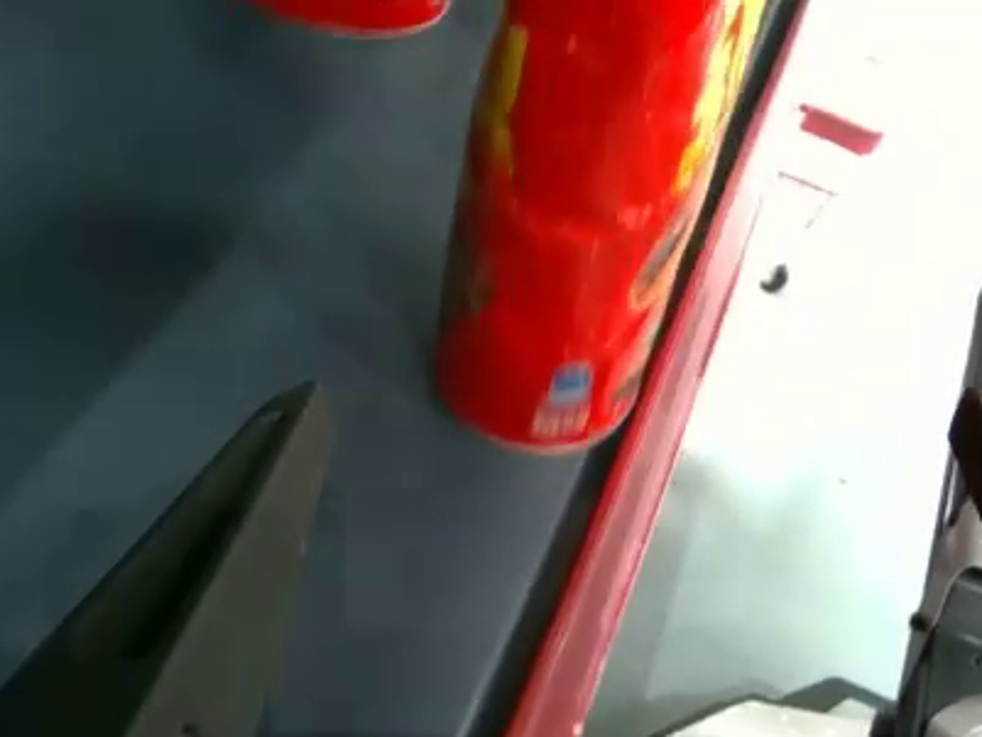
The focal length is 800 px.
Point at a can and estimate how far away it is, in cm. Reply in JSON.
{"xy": [618, 67], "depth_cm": 14.1}
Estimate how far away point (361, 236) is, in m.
0.273
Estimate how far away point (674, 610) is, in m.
1.250
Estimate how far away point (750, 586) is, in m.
1.317
